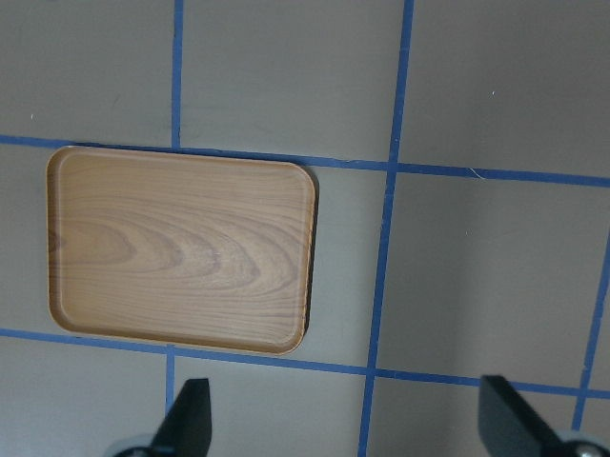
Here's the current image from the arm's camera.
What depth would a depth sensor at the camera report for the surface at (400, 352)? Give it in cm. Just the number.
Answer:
51.9
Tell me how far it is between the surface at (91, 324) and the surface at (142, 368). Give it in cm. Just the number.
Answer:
8.3
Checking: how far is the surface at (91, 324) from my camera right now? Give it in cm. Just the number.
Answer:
54.4
